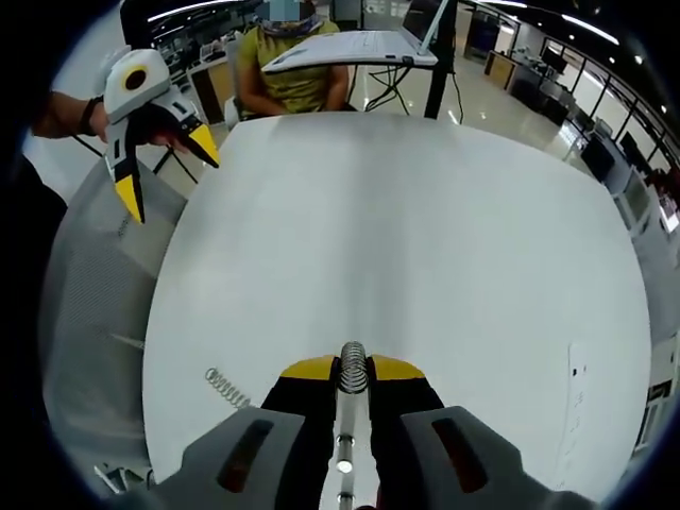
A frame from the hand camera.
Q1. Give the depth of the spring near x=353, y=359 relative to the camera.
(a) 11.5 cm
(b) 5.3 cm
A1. (a)

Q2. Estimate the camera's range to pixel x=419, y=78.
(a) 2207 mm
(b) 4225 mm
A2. (a)

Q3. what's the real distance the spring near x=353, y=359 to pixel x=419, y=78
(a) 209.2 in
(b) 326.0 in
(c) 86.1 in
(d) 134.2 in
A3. (d)

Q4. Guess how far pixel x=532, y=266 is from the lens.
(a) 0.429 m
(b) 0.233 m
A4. (b)

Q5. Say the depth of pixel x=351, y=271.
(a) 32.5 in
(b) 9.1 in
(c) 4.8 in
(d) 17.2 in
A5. (b)

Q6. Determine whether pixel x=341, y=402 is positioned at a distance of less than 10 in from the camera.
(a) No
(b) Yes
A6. (b)

